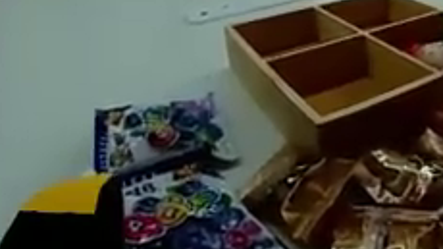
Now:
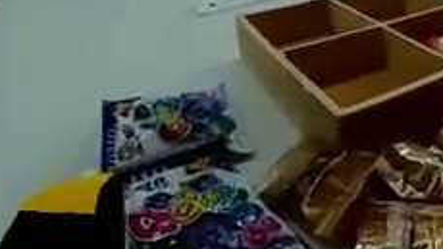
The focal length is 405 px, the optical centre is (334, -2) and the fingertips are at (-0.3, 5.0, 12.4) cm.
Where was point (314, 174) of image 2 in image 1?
[294, 180]
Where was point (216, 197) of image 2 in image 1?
[201, 202]
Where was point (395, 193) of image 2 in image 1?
[372, 199]
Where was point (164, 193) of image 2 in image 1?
[152, 198]
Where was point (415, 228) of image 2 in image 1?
[389, 233]
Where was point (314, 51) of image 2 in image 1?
[298, 60]
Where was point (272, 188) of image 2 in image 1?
[255, 193]
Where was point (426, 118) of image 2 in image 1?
[406, 126]
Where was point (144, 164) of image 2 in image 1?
[133, 170]
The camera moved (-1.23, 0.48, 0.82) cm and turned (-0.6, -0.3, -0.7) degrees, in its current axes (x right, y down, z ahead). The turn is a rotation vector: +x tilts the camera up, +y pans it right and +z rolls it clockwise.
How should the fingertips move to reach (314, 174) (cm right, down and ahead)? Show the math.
Match in image 1: (294, 180)
Lens distortion: too large to triangulate
Depth by eye ≈ 21.3 cm
Right of the camera ≈ -1.1 cm
Down from the camera ≈ 10.0 cm
From the fingertips = (right, down, depth) − fingertips = (-1.1, 10.0, 21.3) − (-0.3, 5.0, 12.4) = (-0.8, 5.0, 8.9) cm
Between the fingers? no
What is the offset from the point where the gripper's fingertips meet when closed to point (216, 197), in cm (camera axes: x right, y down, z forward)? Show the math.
Match in image 1: (201, 202)
Lens distortion: too large to triangulate
Depth by eye ≈ 19.9 cm
Right of the camera ≈ -6.6 cm
Down from the camera ≈ 11.1 cm
From the fingertips = (right, down, depth) − fingertips = (-6.6, 11.1, 19.9) − (-0.3, 5.0, 12.4) = (-6.3, 6.1, 7.5) cm
Between the fingers? no
